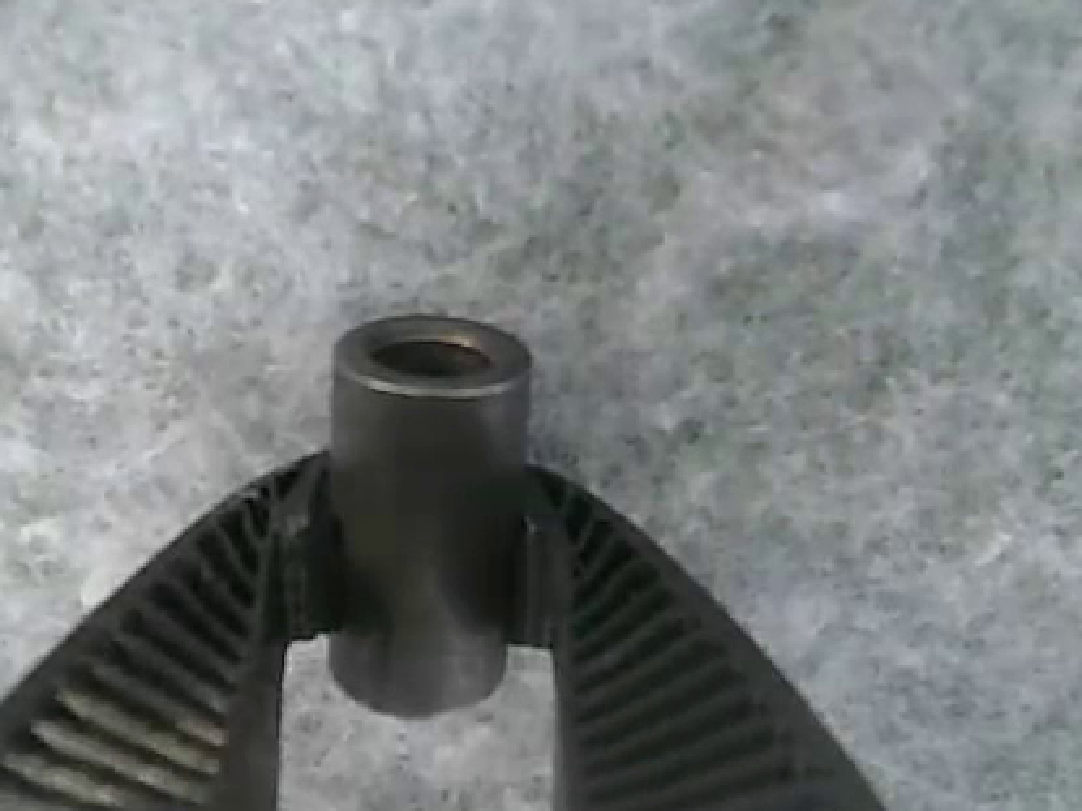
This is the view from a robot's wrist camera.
What is the real-world size of the upright sleeve at its longest, in inches? Digits only.

1.6

Can you estimate how wide the upright sleeve actually is, in inches? Digits only.

0.7

How far away from the viewer does the upright sleeve sit, in inches? Digits only.

4.2

